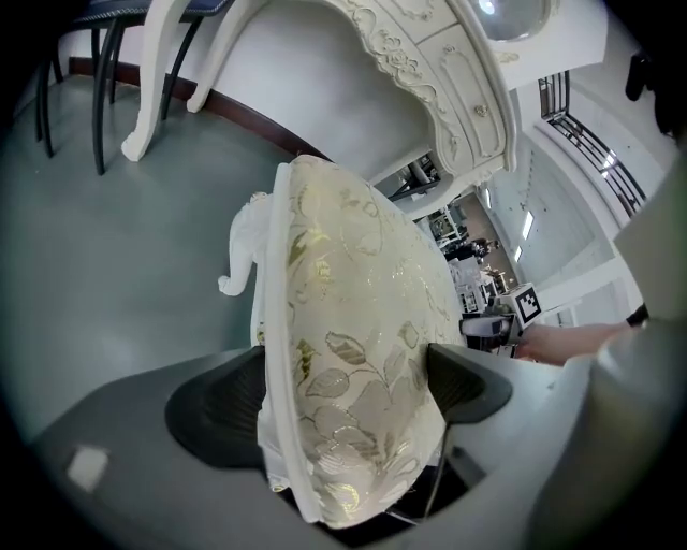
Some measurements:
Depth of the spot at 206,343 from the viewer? 12.1 inches
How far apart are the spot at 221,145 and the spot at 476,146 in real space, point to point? 33.7 inches
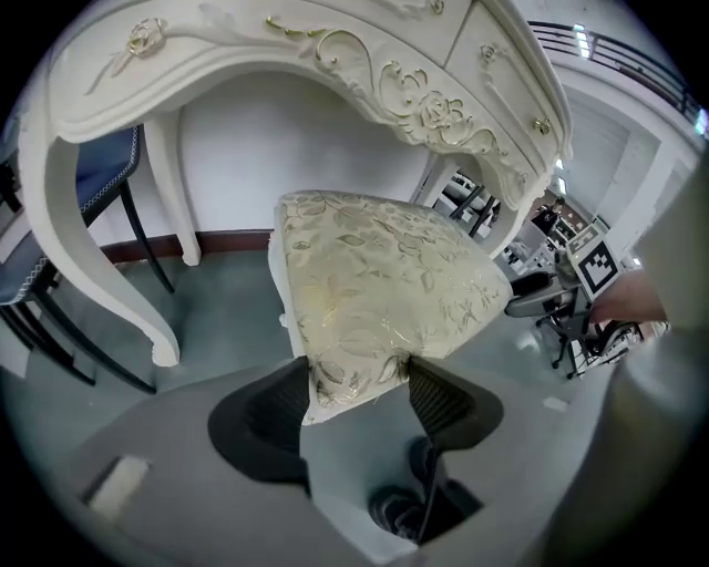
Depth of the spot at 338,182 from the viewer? 21.6 inches
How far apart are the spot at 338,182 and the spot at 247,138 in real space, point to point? 12.8 inches
